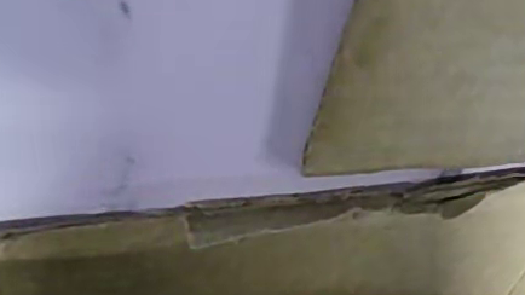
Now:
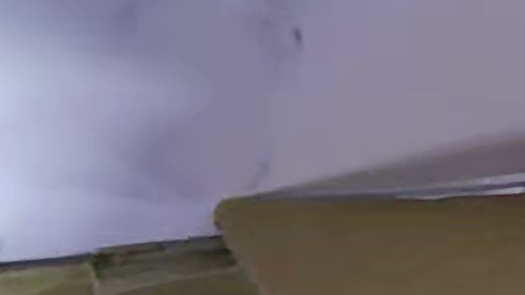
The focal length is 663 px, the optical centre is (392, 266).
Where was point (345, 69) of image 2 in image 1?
[195, 47]
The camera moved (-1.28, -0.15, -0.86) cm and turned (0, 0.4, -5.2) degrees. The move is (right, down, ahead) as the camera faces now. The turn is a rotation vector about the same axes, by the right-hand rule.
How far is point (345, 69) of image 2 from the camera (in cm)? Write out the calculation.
In image 1: (195, 47)
Lens distortion: small
Corrected for the turn = (195, 47) rotated by (0, -0.4, 5.2) degrees = (211, 29)
Parallax in x = 211 - 345 = -134 px
Pixels from centre = 211 - 392 = -181 px
Depth = (focal length · move right - pixels from centre · move ahead) / parallax = (663 · (-1.28) - (-181) · (-0.86)) / (-134) = (-848.64 - 155.66) / (-134) = -1004.3 / (-134) = 7.5 cm
